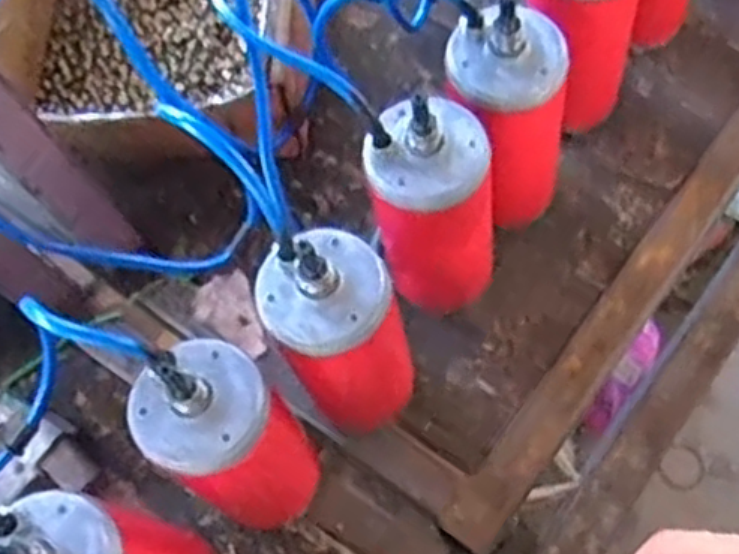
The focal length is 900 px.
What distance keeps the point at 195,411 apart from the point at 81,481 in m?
0.20

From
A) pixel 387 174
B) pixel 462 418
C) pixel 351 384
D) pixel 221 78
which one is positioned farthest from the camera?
pixel 221 78

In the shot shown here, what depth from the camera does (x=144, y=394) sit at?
0.50 metres

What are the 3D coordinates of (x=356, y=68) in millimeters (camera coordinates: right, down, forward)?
(-10, -181, 803)

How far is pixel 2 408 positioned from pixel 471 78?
0.40m

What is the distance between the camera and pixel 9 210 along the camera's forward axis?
1.878 feet

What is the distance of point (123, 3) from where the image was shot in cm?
81.3

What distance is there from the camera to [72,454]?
648 millimetres

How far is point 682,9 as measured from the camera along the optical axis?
0.78 m

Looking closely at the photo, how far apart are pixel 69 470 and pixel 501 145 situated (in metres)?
0.39

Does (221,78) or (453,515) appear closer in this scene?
(453,515)

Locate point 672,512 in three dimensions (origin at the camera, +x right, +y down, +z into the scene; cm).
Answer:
(46.6, 36.3, 132.6)

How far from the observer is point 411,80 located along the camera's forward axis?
76.4 centimetres

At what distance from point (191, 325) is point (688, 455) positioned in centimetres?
96.1

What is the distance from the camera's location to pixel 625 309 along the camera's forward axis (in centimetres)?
65.7

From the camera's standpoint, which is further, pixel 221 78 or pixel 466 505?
pixel 221 78

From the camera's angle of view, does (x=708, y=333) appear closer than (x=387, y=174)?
No

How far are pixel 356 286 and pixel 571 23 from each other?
0.34 metres

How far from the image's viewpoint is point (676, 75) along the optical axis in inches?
28.58

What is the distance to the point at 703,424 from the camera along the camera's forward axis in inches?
54.75

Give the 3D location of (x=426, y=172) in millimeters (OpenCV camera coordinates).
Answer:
(35, -61, 537)

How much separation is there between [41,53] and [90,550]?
0.47m

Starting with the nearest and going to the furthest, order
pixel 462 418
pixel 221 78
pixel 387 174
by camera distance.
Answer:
pixel 387 174 < pixel 462 418 < pixel 221 78
